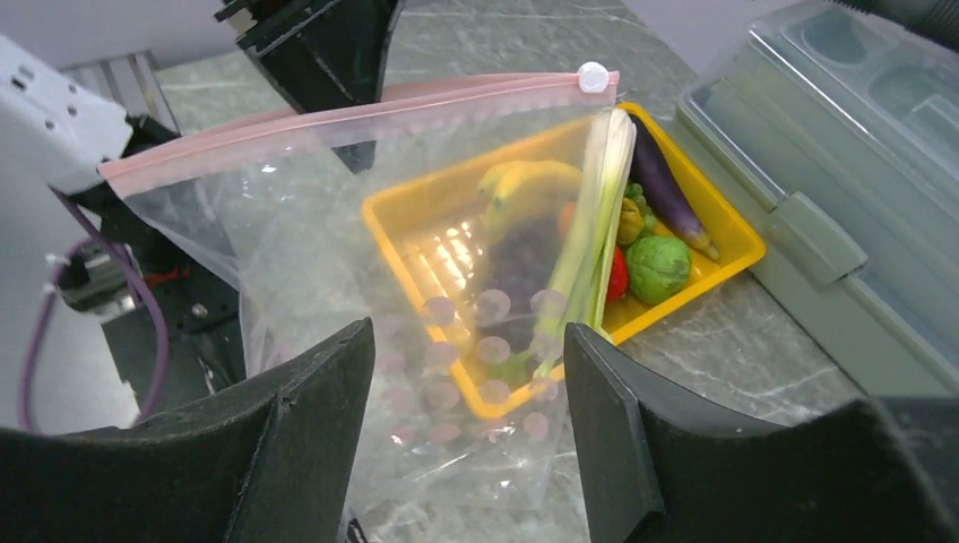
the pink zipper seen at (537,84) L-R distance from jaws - Right by 3.0 cm.
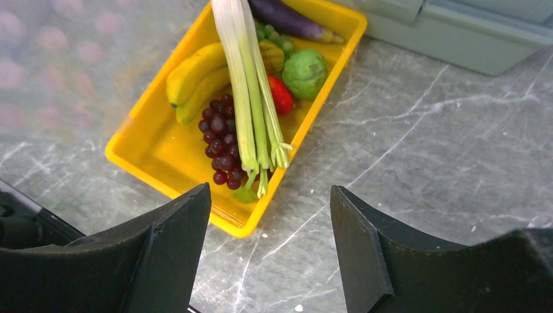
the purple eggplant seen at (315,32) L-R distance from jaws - Right by 6.0 cm.
